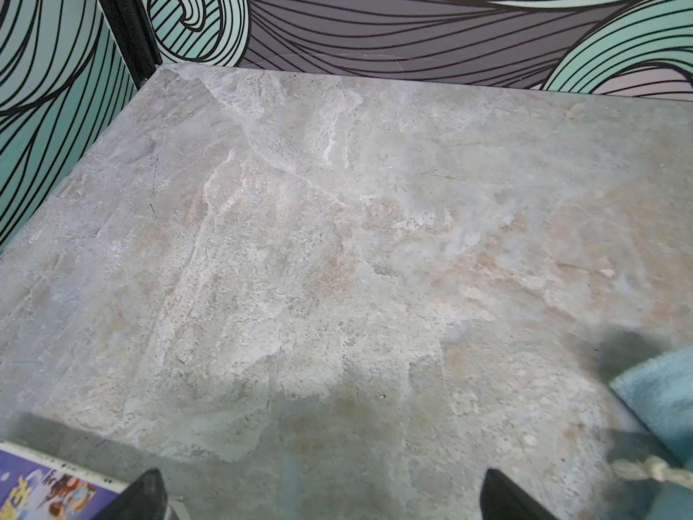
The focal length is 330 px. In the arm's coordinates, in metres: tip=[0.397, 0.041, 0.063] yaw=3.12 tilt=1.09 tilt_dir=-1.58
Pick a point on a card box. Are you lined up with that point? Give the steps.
Card box: at (8, 504)
Spot straight below the gripper: (323, 504)
Error right in the picture ≈ -0.119 m
Error up in the picture ≈ 0.000 m
Picture right, in the arm's axes = (cos(yaw), sin(yaw)) = (cos(3.12), sin(3.12)) = (-1.000, 0.022)
Picture up, in the arm's axes = (-sin(yaw), cos(yaw)) = (-0.022, -1.000)
Move = error right × picture right + error up × picture up = -0.119 × (-1.000, 0.022) + 0.000 × (-0.022, -1.000) = (0.119, -0.003) m
Target = tip + move = (0.397, 0.041) + (0.119, -0.003) = (0.516, 0.038) m
Length of the move = √(0.119² + (-0.003)²) = 0.119 m
Lined up (within 0.02 m)? 0.119 ≥ 0.02, so no
